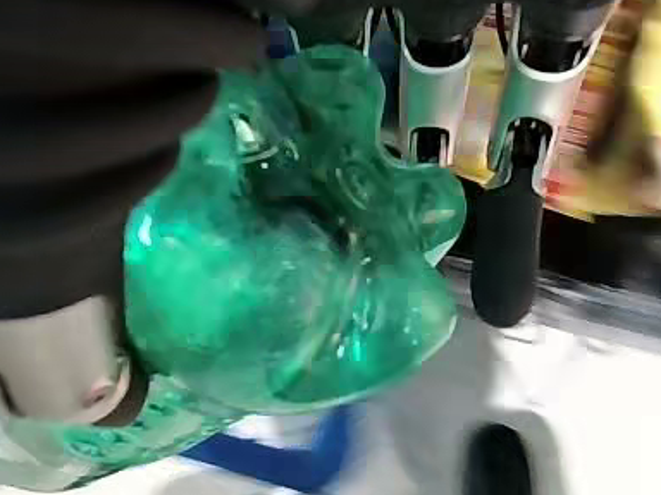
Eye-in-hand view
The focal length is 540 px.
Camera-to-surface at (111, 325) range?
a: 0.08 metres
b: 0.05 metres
a

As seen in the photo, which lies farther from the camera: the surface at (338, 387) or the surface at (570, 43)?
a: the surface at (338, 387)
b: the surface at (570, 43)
b

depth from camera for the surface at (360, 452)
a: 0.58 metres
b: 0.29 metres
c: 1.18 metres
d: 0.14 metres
a

